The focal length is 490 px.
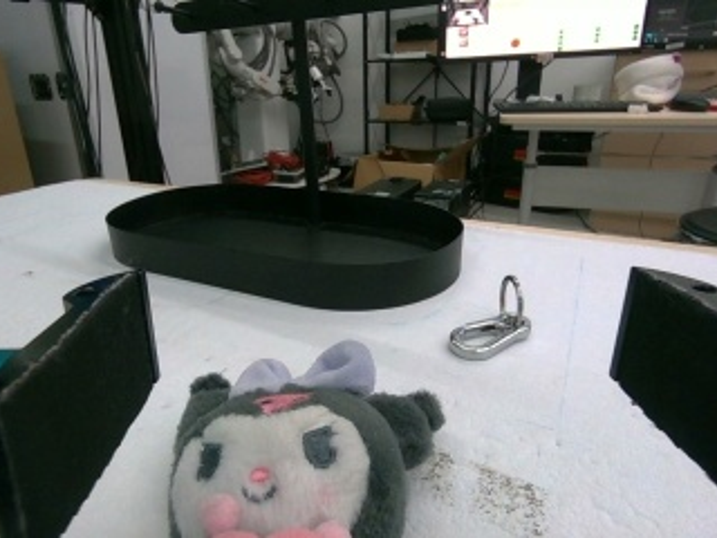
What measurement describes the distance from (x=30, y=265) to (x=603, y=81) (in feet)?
6.48

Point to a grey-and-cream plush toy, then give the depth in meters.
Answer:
(292, 471), 0.111 meters

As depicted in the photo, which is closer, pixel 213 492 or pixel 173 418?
pixel 213 492

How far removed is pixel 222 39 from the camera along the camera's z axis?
276.6 cm

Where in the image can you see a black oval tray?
[290, 252]

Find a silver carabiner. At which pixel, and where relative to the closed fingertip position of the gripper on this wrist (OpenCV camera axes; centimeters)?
[489,330], offset (6.7, 2.7, 15.2)

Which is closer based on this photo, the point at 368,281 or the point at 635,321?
the point at 635,321

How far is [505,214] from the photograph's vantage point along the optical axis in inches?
120.85

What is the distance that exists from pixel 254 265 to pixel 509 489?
19.5 cm

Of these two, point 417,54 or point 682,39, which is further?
point 417,54

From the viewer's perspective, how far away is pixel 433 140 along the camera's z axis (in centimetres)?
339.4

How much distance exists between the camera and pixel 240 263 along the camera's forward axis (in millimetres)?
309

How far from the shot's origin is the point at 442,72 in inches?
130.68

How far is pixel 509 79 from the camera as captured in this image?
9.853 ft

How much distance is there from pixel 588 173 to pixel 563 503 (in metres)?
1.93

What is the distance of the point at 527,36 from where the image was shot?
64.16 inches

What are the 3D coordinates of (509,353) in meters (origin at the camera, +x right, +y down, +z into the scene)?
(0.076, 0.042, 0.250)

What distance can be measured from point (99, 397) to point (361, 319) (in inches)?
8.62

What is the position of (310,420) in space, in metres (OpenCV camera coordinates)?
(-0.012, 0.038, 0.123)

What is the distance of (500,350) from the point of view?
0.822 feet
